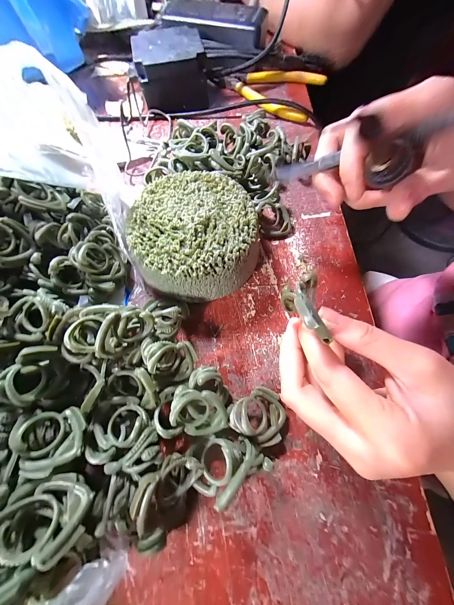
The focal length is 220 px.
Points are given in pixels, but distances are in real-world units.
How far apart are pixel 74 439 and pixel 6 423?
3.9 centimetres

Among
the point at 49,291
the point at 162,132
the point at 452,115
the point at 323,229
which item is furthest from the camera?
the point at 162,132

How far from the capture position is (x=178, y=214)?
0.542ft

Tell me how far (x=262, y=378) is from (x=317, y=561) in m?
0.103

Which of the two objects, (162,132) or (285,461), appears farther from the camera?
(162,132)

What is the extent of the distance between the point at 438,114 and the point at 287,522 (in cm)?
24.9

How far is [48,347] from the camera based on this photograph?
0.139m

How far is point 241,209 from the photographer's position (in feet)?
0.558

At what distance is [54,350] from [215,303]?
0.376 feet

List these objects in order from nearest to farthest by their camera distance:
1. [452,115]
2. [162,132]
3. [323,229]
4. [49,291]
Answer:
[452,115]
[49,291]
[323,229]
[162,132]

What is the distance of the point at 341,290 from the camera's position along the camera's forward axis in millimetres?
187

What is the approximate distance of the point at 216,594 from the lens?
12.2 centimetres

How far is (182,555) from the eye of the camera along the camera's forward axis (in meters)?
0.129

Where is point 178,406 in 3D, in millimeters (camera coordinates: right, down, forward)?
(-29, 62, 130)

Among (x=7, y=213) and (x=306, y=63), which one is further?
(x=306, y=63)

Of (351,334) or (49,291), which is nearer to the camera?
(351,334)

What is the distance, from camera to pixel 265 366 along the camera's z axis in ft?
0.548

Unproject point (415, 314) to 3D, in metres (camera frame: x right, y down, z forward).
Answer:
(0.215, 0.014, 0.249)

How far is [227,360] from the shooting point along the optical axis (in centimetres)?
16.9

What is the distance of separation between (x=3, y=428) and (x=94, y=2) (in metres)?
0.475

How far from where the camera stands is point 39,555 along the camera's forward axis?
98mm

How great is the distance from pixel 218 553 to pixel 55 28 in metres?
0.470

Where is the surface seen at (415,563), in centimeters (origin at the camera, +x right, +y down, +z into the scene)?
(10.8, 14.9, 12.5)
